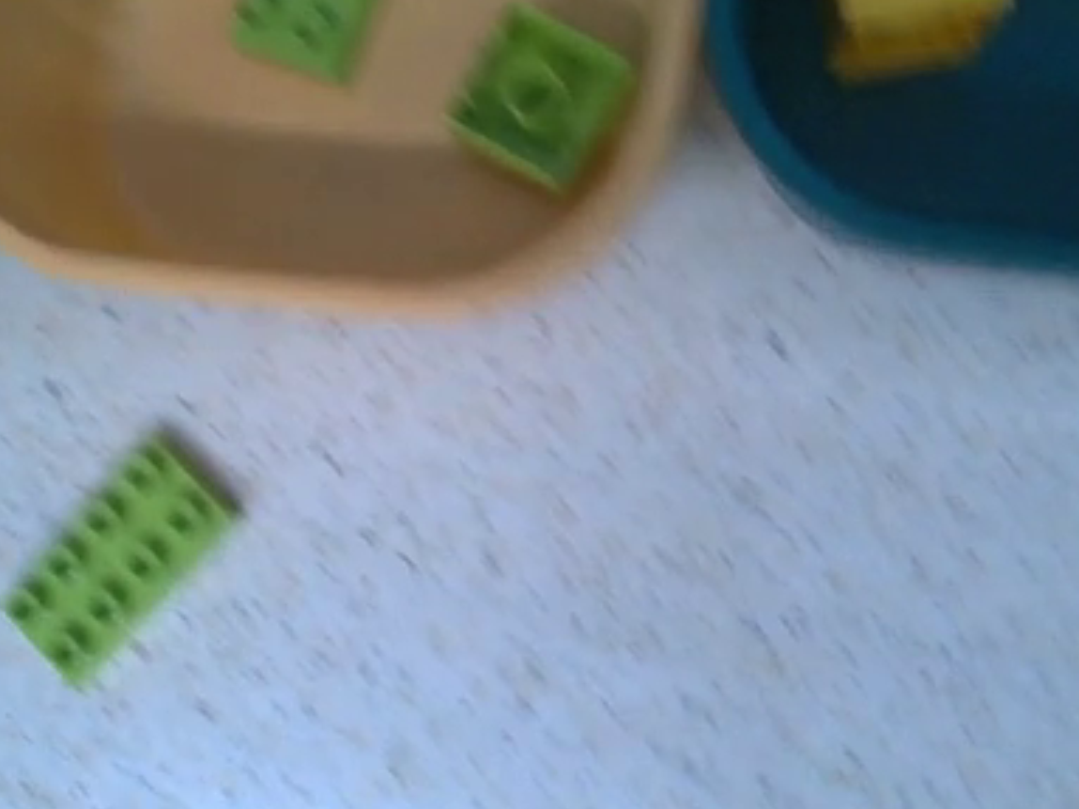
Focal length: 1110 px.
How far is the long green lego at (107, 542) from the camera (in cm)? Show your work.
Actual size ≈ 3.2 cm
Opposite edges: (75, 513), (164, 596)
Size in the image = √((164 − 75)² + (596 − 513)²) = 122 px
Distance from the camera = focal length × actual size / size in the image = 1110 × 3.2 / 122 = 29.1 cm
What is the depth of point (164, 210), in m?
0.288
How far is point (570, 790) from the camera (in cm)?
27.3
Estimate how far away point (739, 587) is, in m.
0.265
